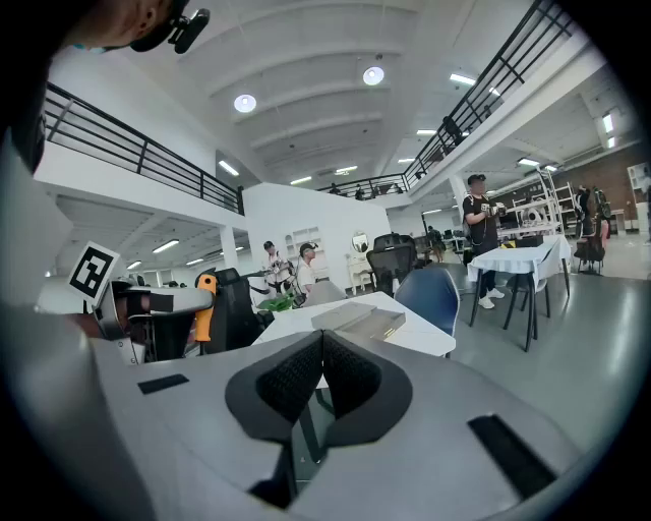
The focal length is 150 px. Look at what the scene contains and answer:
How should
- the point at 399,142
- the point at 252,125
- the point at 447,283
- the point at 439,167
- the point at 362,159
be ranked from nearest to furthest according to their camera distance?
the point at 447,283 → the point at 439,167 → the point at 252,125 → the point at 399,142 → the point at 362,159

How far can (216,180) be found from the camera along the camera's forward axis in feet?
10.853

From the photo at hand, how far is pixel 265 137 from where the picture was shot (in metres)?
4.515

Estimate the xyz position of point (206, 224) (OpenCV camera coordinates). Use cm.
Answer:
(-267.9, -75.7, 292.9)

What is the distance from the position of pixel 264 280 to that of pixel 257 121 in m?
5.061

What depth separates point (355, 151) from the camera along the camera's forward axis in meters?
5.916

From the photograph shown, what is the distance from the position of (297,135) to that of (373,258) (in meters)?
5.623

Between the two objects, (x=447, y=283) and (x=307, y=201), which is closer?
(x=447, y=283)

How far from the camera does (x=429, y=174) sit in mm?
3510

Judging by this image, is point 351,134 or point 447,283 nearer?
point 447,283

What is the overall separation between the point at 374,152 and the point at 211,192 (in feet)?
21.917

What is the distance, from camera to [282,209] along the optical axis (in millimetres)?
4005

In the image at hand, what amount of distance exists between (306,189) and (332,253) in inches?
74.79

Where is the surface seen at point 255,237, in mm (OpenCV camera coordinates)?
(-1942, -564, 4033)

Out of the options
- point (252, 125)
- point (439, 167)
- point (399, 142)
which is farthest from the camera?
point (399, 142)

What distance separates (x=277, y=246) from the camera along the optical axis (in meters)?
3.966

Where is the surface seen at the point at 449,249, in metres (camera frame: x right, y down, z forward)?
(5.258, -0.346, 5.545)

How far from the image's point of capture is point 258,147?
4.815 metres

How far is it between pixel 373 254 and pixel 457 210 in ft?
22.959

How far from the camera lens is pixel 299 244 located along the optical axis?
394.0 cm

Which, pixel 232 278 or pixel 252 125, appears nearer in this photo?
pixel 232 278

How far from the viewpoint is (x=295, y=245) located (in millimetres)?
3944

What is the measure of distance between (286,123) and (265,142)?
1.087 m
